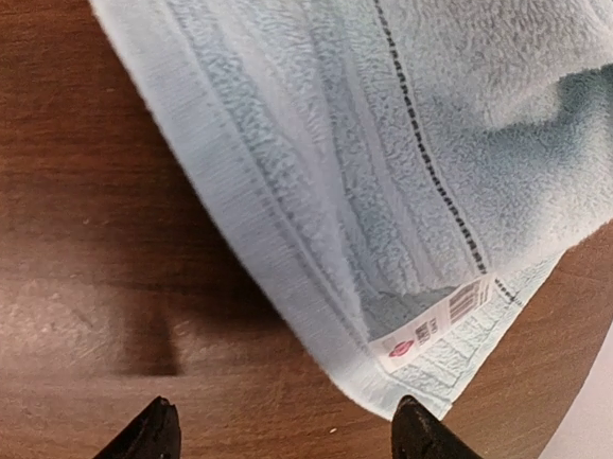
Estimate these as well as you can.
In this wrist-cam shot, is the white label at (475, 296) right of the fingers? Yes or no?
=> Yes.
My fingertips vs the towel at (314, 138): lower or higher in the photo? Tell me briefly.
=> In the photo, the fingertips appear lower than the towel at (314, 138).
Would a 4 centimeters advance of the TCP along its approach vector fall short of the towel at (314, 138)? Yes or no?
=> No.
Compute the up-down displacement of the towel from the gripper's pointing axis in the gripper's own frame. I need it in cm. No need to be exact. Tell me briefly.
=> Roughly 7 centimeters up.
